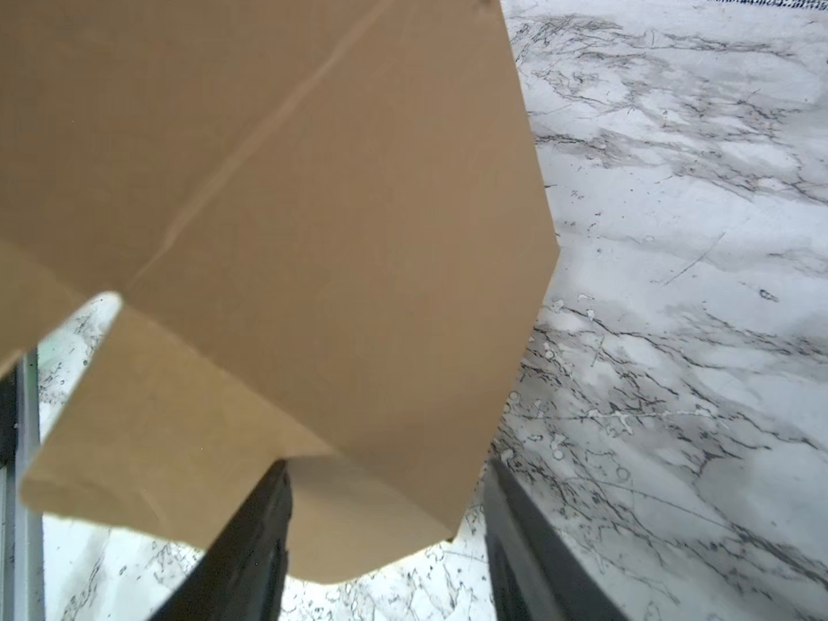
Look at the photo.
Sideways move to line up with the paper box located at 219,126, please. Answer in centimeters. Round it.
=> 3 cm to the left, roughly.
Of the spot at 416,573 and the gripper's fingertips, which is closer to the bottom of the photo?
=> The spot at 416,573 is closer to the bottom edge than the gripper's fingertips.
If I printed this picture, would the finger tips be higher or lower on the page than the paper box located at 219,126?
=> The finger tips are lower in the picture.
